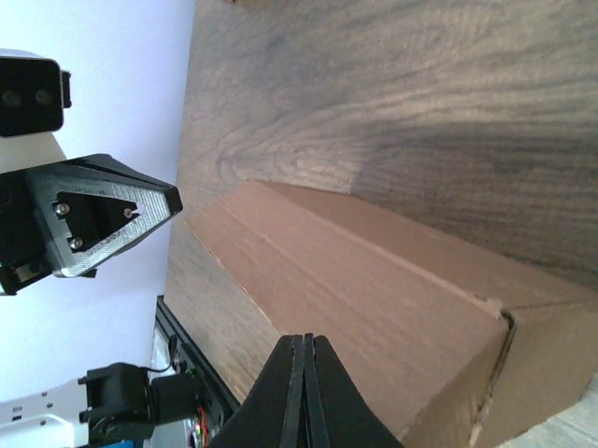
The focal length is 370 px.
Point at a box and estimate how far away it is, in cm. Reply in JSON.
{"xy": [463, 344], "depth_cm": 9.7}
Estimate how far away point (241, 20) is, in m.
0.489
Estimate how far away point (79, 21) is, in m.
0.638
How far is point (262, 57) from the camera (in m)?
0.433
